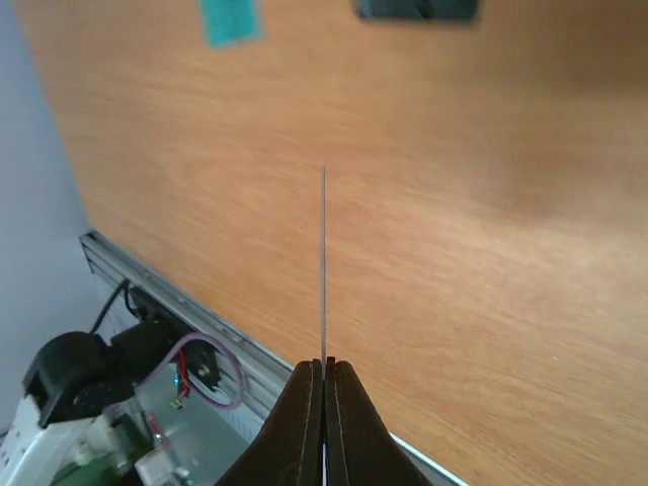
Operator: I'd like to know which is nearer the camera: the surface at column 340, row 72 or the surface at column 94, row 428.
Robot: The surface at column 340, row 72
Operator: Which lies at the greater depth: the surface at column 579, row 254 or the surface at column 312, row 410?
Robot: The surface at column 579, row 254
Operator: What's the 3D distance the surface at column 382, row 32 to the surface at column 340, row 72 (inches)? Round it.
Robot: About 1 inch
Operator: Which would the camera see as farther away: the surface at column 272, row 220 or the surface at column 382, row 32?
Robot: The surface at column 272, row 220
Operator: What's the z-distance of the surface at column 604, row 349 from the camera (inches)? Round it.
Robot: About 6 inches
